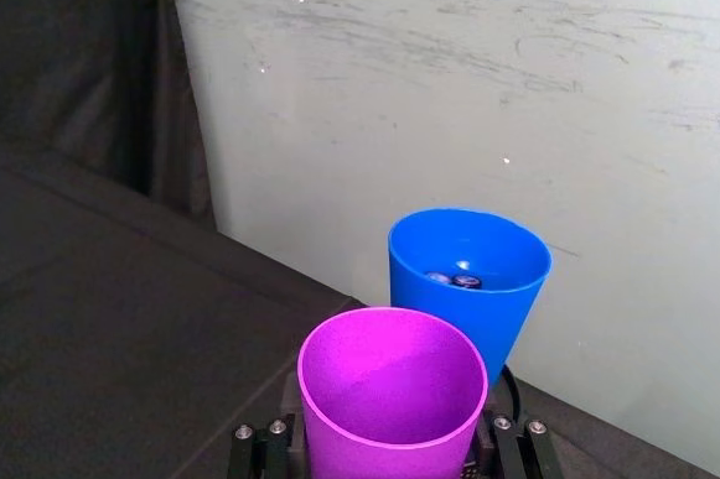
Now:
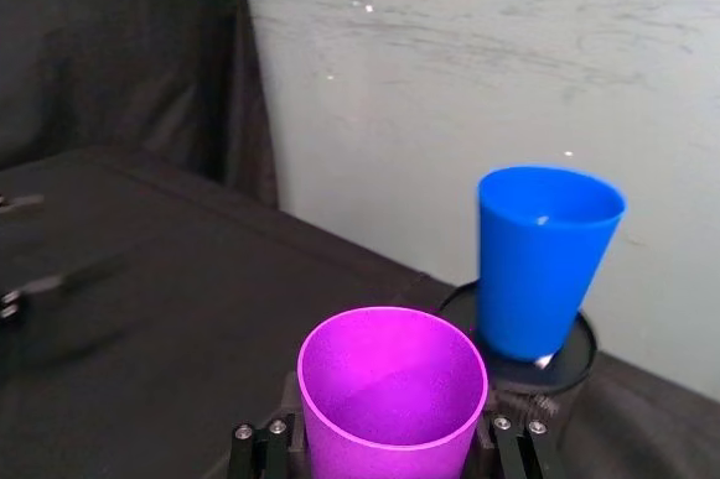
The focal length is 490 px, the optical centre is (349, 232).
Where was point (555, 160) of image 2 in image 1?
[493, 166]
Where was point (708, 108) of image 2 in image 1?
[642, 120]
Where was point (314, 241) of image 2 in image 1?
[233, 261]
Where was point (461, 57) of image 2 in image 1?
[397, 55]
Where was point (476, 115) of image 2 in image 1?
[413, 117]
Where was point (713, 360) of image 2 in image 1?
[642, 368]
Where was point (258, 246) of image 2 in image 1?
[170, 268]
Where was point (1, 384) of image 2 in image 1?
out of view
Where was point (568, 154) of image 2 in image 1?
[505, 161]
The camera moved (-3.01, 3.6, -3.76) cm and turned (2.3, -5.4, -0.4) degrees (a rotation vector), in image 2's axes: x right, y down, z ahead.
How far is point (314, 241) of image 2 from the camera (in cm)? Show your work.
Same point in image 1: (233, 261)
Lens distortion: small
With the camera's turn undone = (233, 261) rotated by (-2.3, 5.4, 0.4) degrees = (280, 279)
Disparity in y = 279 - 241 = 38 px
Pixels from centre = 279 - 232 = 47 px
Depth = (focal length * move down - pixels from centre * move ahead) / disparity = (490 * 3.6 - 47 * (-3.76)) / 38 = (1764 - (-176.72)) / 38 = 1940.72 / 38 = 51.1 cm
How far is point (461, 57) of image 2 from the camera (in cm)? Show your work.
Same point in image 1: (397, 55)
Lens distortion: small
With the camera's turn undone = (397, 55) rotated by (-2.3, 5.4, 0.4) degrees = (444, 75)
Disparity in y = 75 - 57 = 18 px
Pixels from centre = 75 - 232 = -157 px
Depth = (focal length * move down - pixels from centre * move ahead) / disparity = (490 * 3.6 - (-157) * (-3.76)) / 18 = (1764 - 590.32) / 18 = 1173.68 / 18 = 65.2 cm
